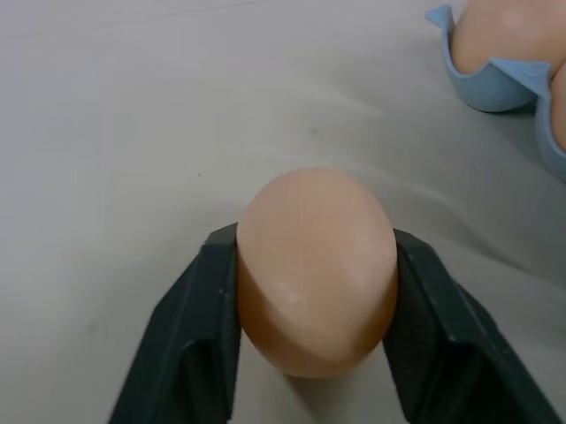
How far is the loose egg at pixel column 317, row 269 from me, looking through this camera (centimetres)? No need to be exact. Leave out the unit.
7
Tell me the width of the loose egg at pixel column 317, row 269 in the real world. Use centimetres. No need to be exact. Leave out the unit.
3
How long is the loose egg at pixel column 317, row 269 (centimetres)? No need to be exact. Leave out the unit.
5
